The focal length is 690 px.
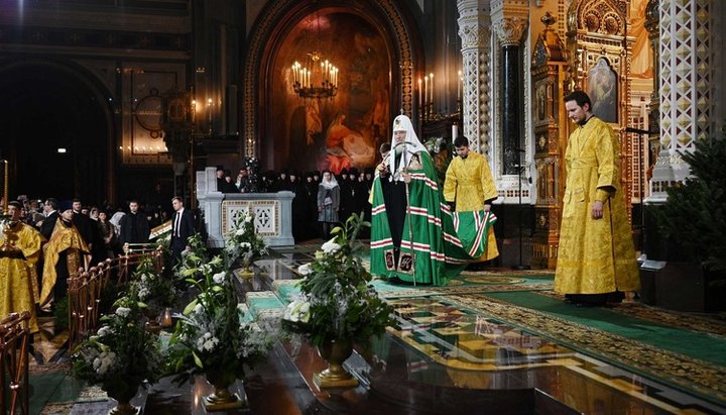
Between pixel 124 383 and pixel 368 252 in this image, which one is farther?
pixel 368 252

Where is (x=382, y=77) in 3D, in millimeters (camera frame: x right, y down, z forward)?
(635, -4204, 22359)

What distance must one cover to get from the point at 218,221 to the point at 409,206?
8171 millimetres

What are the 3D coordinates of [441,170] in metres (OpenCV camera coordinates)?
(1.38, -0.66, 12.18)

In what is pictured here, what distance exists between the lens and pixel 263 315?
6.63m

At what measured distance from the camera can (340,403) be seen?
13.0ft

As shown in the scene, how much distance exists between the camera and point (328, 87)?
2098 cm

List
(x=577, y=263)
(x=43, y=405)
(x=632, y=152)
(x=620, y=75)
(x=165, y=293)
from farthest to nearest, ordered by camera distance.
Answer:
(x=632, y=152) > (x=620, y=75) > (x=165, y=293) > (x=577, y=263) > (x=43, y=405)

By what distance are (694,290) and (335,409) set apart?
4.21 meters

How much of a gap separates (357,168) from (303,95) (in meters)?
3.08

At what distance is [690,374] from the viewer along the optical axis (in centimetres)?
404

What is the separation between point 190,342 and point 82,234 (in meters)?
8.19

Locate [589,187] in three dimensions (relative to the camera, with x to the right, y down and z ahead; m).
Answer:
(2.16, -0.19, 6.59)

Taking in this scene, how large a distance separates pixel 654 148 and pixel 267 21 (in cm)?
1641

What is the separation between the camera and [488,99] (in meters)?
12.6

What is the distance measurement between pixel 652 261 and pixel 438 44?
43.5ft

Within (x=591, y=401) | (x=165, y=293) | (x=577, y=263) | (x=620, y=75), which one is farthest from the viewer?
(x=620, y=75)

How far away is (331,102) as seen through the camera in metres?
23.0

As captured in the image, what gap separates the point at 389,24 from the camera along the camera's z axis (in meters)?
21.2

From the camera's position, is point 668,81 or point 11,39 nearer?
point 668,81

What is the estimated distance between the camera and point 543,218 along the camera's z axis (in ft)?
36.7

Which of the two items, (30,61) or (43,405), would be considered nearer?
(43,405)

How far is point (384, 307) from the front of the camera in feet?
14.1
